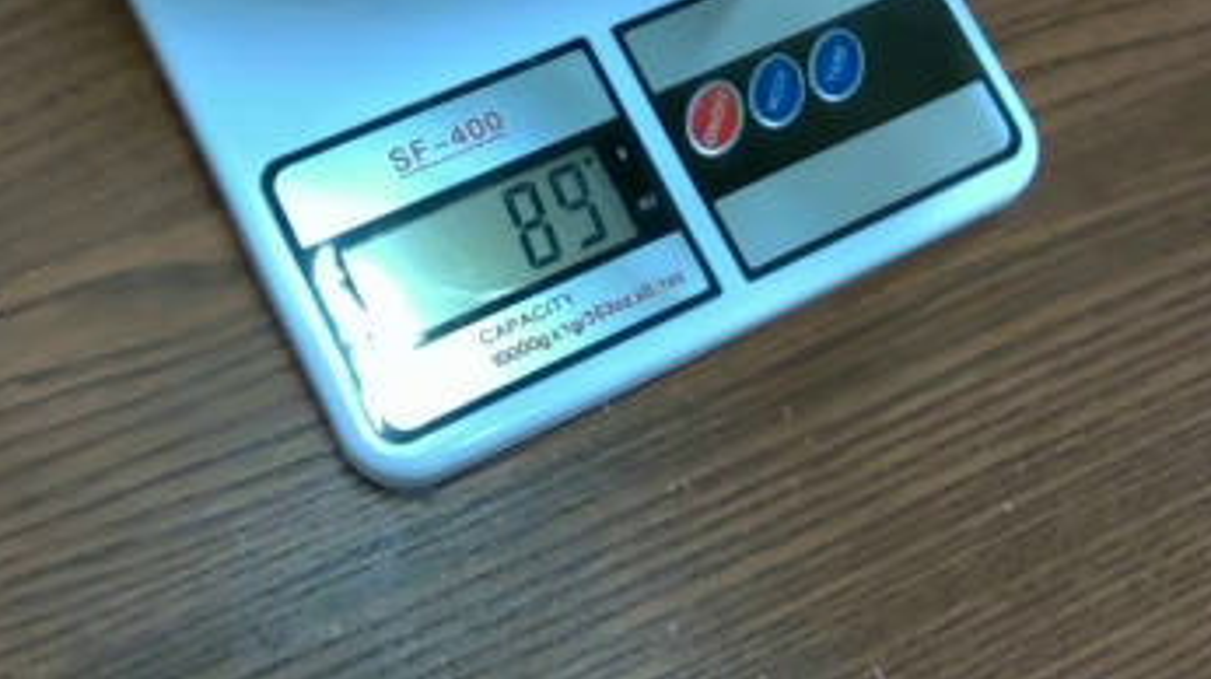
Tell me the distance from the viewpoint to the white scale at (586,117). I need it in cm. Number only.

21.2

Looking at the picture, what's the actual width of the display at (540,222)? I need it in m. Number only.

0.020

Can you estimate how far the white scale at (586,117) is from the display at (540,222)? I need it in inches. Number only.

0.9

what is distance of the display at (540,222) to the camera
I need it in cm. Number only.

20.6

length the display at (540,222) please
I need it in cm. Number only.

5.1

